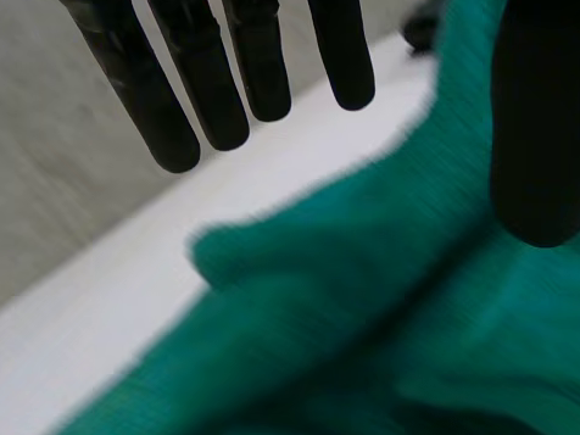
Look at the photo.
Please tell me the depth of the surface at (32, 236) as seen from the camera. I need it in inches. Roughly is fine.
24 inches
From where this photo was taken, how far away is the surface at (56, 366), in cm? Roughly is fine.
39 centimeters
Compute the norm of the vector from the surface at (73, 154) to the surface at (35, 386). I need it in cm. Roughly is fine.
35 centimeters
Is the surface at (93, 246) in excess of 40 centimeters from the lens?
Yes
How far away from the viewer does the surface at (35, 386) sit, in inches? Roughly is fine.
15 inches
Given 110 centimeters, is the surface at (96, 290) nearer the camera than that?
Yes
